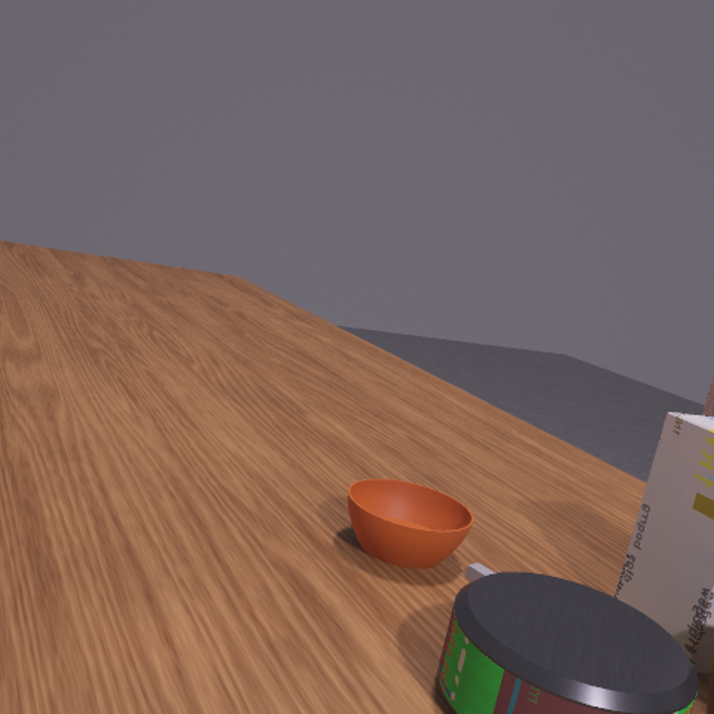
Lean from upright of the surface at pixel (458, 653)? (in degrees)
0

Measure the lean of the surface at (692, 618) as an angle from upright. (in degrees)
0

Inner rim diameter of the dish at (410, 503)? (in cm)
6

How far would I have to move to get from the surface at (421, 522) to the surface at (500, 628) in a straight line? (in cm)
16

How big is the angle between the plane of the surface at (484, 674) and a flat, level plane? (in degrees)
90

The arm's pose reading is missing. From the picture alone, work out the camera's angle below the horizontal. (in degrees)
10

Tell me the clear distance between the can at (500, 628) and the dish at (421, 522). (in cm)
5

